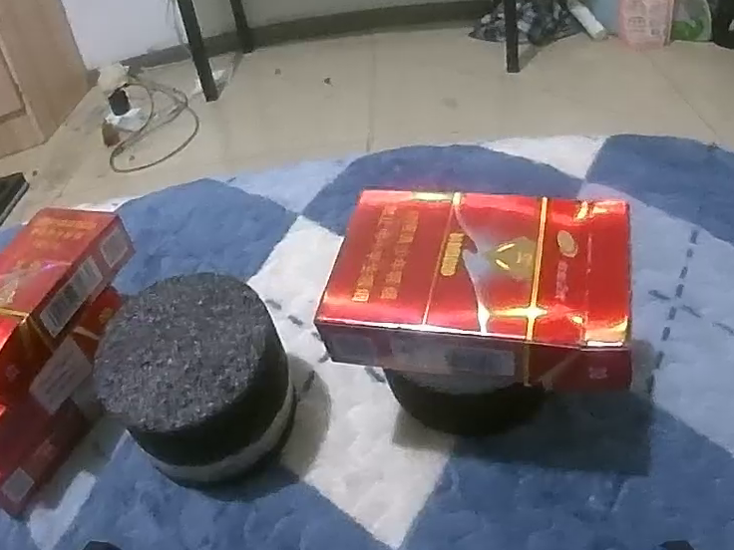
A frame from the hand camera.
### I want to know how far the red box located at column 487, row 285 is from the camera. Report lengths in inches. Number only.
7.2

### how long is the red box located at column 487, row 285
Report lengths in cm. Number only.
9.2

